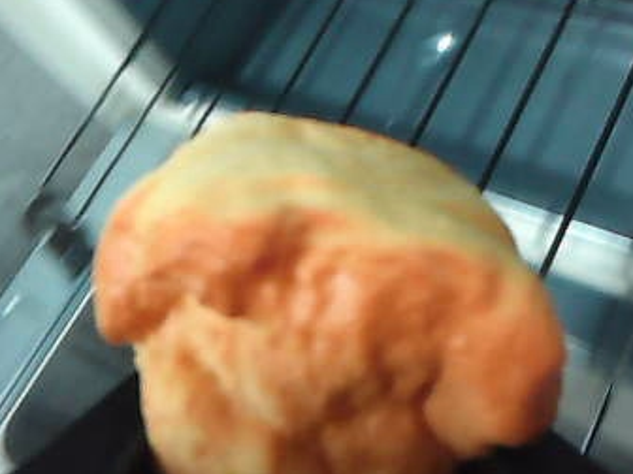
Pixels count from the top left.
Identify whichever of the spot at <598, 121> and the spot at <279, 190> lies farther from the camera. The spot at <598, 121>.
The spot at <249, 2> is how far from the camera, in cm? 32.3 cm.
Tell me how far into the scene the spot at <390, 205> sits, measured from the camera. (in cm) 8.9 cm.
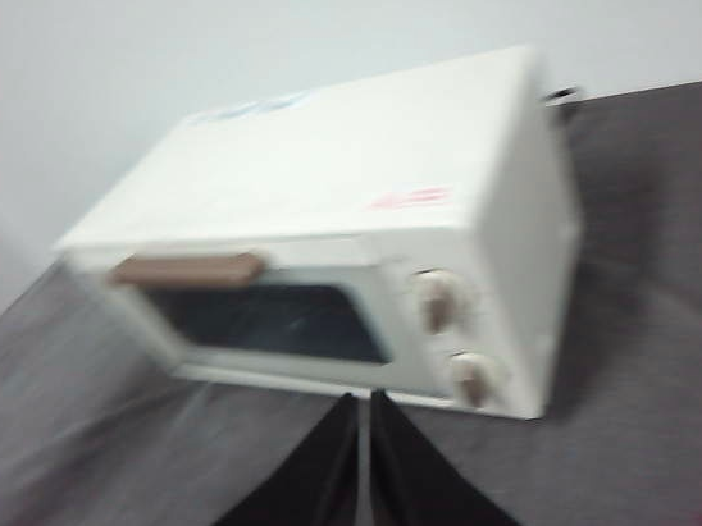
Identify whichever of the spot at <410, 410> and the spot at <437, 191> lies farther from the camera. The spot at <410, 410>.
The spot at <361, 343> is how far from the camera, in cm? 41.6 cm.
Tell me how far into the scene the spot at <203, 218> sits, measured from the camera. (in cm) 40.5 cm.
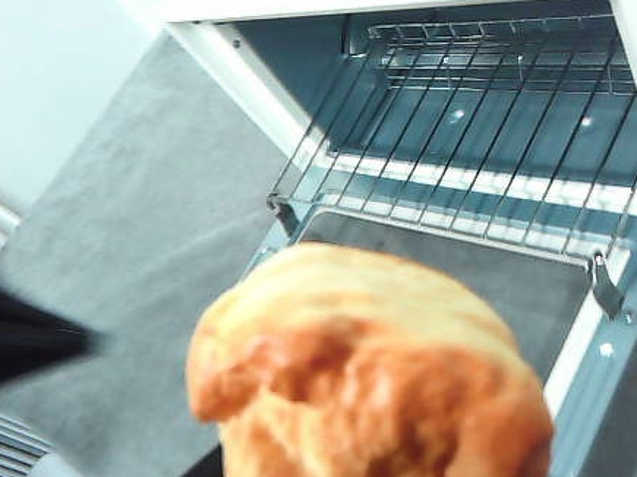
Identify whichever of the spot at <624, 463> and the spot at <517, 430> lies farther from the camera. The spot at <624, 463>.
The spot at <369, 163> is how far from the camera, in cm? 49.8 cm.
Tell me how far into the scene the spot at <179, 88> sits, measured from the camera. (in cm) 82.9 cm.
